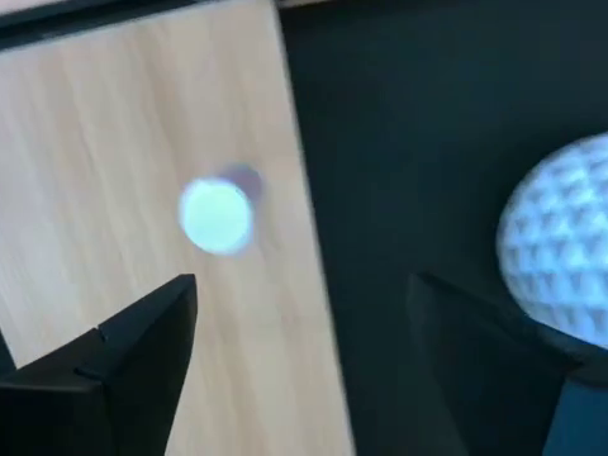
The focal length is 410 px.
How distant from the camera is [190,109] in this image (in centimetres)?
20.2

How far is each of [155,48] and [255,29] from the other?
0.162 feet

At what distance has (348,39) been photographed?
238mm

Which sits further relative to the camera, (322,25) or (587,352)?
(322,25)

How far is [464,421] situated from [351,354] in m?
0.22

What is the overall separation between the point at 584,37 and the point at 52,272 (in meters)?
0.33

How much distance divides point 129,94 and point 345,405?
21.1 centimetres

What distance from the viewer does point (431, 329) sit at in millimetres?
97

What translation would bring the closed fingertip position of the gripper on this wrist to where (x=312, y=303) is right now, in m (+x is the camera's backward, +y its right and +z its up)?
(-0.121, 0.002, -0.023)

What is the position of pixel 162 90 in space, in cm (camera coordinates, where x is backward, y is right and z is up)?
(-20.0, -7.0, 6.8)

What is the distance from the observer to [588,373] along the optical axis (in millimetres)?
61

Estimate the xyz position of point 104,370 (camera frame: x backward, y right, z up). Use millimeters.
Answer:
(-60, -30, -22)

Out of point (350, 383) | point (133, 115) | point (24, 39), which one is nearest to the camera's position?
point (133, 115)

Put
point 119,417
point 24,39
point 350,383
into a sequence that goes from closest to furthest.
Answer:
point 119,417 < point 24,39 < point 350,383

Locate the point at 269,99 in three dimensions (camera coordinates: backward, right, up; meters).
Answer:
(-0.201, -0.017, 0.062)

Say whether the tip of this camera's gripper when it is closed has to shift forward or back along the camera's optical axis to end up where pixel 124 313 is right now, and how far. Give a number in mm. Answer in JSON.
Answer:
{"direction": "back", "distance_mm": 29}

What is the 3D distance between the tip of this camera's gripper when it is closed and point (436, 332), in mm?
31

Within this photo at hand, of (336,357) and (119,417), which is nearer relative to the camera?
(119,417)

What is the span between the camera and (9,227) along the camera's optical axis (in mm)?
222

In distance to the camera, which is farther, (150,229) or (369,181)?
(369,181)

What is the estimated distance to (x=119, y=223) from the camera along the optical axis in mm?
220

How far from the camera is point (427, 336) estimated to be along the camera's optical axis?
9.9cm

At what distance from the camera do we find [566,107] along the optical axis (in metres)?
0.25

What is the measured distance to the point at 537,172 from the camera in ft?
0.81

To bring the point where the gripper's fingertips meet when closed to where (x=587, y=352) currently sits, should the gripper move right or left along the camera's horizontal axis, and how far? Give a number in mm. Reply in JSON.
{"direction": "right", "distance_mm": 42}

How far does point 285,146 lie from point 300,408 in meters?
0.16

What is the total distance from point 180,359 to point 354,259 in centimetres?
19.7
